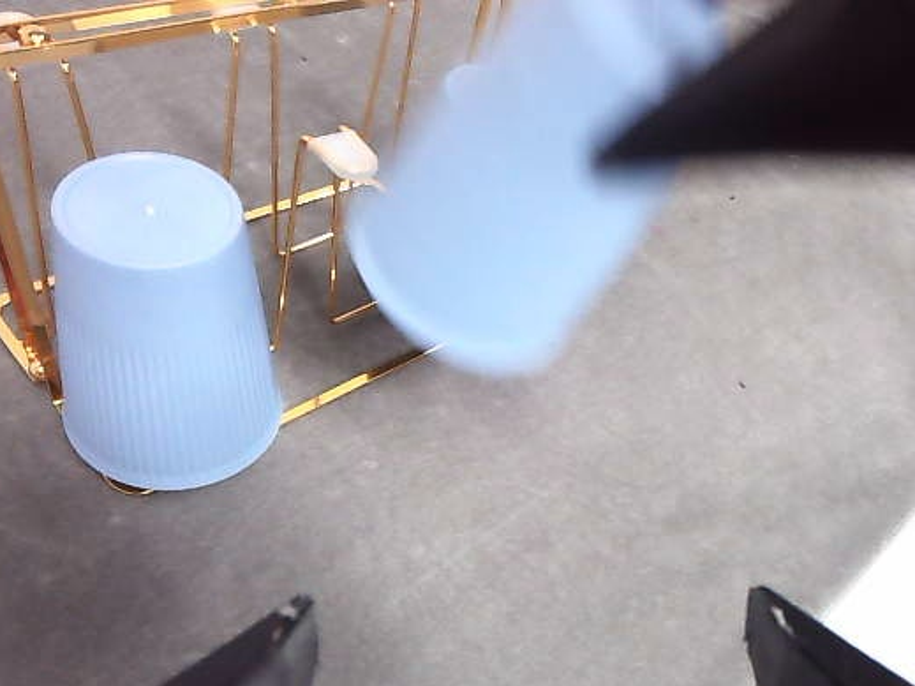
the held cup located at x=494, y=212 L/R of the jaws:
left
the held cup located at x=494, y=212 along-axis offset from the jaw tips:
10.7 centimeters
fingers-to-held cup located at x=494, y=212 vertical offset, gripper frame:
up 5.0 centimeters
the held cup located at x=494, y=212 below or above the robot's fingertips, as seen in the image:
above
